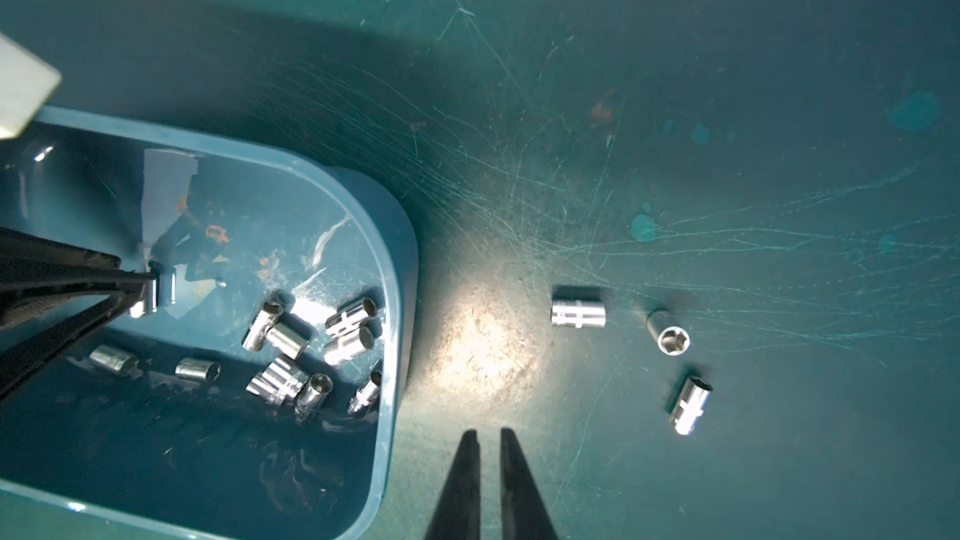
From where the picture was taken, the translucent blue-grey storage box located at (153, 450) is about 19.2 centimeters away.
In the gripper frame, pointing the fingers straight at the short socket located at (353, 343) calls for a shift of 7.2 centimeters left and 3.6 centimeters down.
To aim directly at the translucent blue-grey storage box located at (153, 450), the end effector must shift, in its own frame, down.
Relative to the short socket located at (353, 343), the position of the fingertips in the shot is lower.
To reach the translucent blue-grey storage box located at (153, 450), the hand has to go left.
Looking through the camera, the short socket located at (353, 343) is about 19.2 centimeters away.
